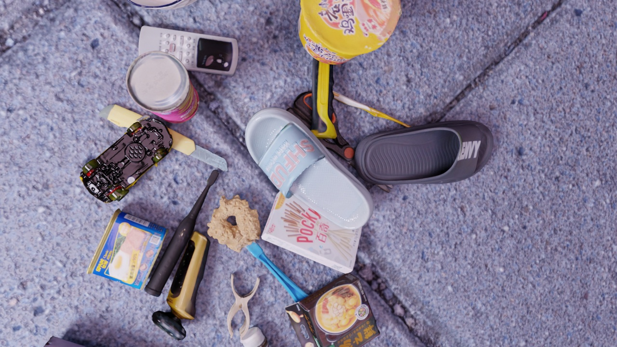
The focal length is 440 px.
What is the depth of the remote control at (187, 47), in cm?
68.8
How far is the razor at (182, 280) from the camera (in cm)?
69.4
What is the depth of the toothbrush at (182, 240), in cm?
69.1
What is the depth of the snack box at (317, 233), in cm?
72.5
